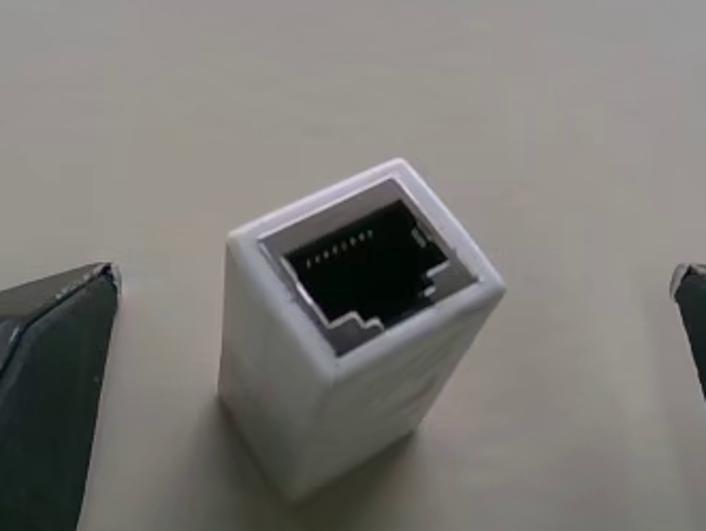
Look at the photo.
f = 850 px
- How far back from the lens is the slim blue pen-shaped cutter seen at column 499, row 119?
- I'd need a view that shows the slim blue pen-shaped cutter, and this one doesn't.
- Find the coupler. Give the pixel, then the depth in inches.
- column 355, row 323, 3 inches
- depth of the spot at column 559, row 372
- 5 inches
